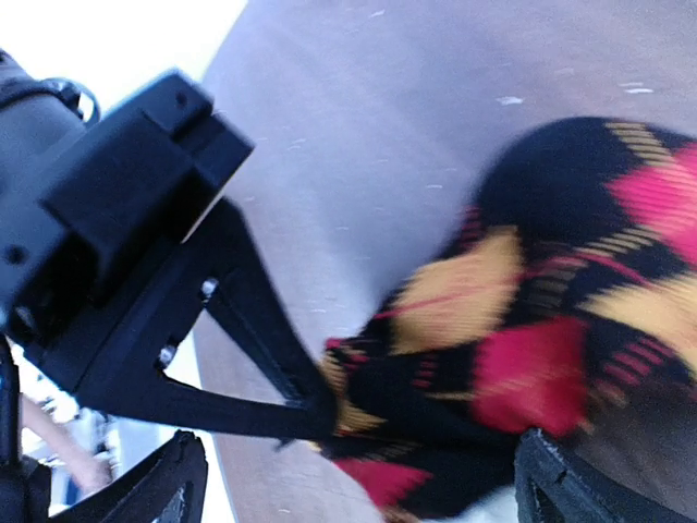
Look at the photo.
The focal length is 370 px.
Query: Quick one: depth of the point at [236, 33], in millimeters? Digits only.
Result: 392
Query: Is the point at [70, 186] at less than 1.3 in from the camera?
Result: No
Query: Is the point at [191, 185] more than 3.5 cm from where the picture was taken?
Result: Yes
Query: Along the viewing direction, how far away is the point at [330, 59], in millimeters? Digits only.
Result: 212
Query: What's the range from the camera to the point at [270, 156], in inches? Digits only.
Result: 9.5
